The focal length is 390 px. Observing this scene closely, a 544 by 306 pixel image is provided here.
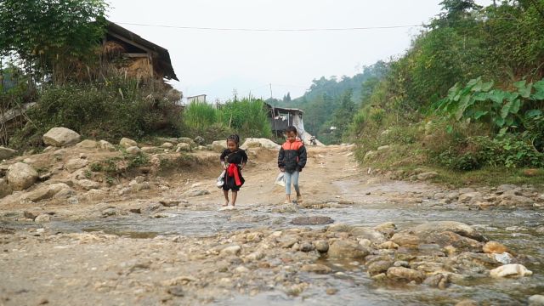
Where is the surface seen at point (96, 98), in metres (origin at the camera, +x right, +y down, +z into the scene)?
(-6.03, -1.88, 13.35)

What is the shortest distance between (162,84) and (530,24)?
561 inches

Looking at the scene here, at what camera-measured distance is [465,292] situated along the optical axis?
243cm

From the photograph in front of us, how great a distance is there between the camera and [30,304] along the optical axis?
7.75 feet

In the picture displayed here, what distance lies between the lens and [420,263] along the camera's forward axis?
2.99 m

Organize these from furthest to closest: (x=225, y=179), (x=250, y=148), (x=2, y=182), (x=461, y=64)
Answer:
(x=250, y=148) > (x=461, y=64) > (x=2, y=182) > (x=225, y=179)

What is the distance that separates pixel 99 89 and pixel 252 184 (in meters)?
8.23

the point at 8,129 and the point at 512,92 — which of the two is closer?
the point at 512,92

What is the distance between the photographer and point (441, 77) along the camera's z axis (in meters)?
12.6

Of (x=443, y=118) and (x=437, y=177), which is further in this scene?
(x=443, y=118)

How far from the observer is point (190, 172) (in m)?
11.8

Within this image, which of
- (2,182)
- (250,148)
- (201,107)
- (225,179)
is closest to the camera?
(225,179)

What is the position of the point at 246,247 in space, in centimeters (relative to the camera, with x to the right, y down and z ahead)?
(-23, 88, 361)

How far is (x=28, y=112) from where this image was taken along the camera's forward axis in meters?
13.1

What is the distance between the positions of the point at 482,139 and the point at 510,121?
2.24ft

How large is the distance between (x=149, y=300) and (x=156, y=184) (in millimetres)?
8338

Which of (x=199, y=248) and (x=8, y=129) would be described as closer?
(x=199, y=248)

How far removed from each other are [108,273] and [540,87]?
8.50 metres

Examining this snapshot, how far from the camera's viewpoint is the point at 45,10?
45.6ft

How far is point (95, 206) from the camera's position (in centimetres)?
790

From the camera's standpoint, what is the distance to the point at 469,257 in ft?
10.1

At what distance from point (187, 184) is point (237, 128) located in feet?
40.6

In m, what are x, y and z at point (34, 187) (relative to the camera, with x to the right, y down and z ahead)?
(-5.68, 0.82, 9.29)
